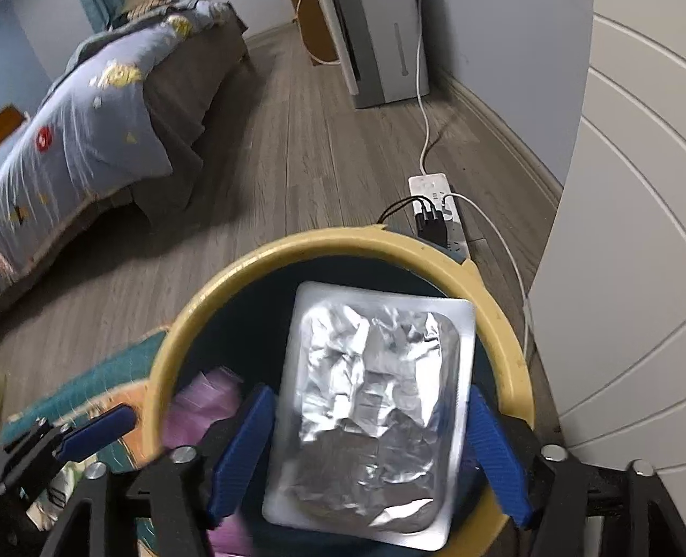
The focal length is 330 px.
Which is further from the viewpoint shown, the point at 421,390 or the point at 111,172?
the point at 111,172

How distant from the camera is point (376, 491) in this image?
9.9 cm

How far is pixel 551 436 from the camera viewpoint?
12.77 inches

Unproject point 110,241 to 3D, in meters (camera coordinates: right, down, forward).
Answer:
(-0.794, -0.144, 0.915)

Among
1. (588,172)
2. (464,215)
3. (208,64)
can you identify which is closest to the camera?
(588,172)

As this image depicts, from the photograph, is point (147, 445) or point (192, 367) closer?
point (147, 445)

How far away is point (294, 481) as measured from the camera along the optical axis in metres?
0.102

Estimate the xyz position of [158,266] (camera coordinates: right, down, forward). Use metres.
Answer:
(-0.464, -0.039, 0.736)

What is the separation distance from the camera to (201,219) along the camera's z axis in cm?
78.9

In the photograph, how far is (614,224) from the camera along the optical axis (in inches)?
7.16

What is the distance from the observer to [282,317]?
282 millimetres

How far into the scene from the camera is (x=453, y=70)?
2.464 feet

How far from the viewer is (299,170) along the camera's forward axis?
0.782m

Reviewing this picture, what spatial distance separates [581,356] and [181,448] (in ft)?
1.130

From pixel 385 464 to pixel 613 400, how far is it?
0.247 m

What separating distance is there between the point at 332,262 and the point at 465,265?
0.099 meters

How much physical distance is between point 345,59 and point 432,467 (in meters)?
0.970

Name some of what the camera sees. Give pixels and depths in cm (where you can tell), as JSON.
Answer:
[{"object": "silver foil blister tray", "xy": [373, 412], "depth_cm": 10.6}, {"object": "blue quilt", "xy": [79, 128]}, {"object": "blurred pink wrapper", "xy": [207, 412]}, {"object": "power strip", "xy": [438, 209]}]
